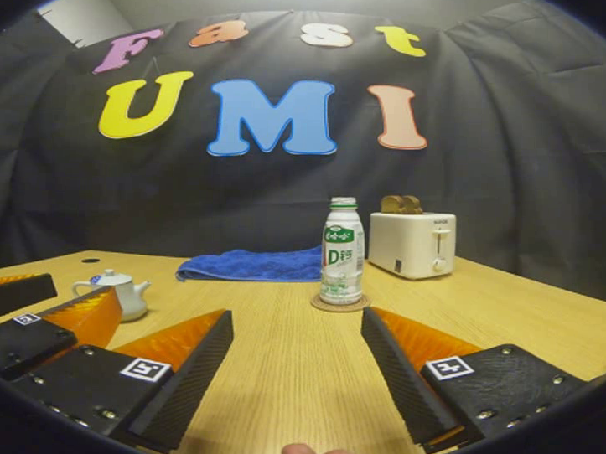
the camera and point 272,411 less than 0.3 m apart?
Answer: yes
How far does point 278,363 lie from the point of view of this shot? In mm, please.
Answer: about 212 mm
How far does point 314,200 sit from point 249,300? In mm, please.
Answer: about 387 mm
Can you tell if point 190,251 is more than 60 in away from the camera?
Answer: no
